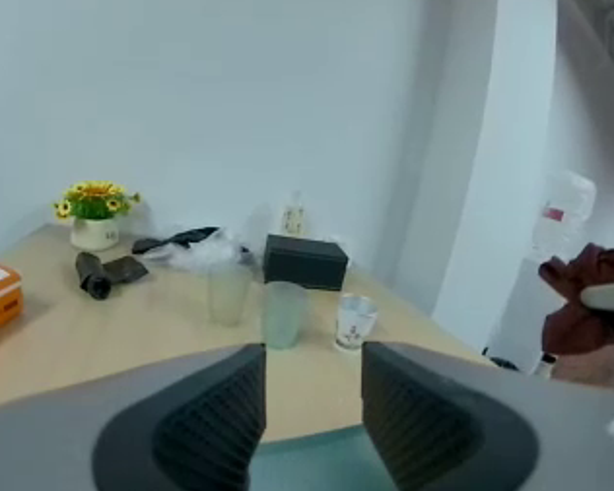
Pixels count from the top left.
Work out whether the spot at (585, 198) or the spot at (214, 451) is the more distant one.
The spot at (585, 198)

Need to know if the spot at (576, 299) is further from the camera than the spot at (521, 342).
No

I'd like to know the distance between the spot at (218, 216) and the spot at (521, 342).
Roughly 1.631 m

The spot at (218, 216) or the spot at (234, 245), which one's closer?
The spot at (234, 245)

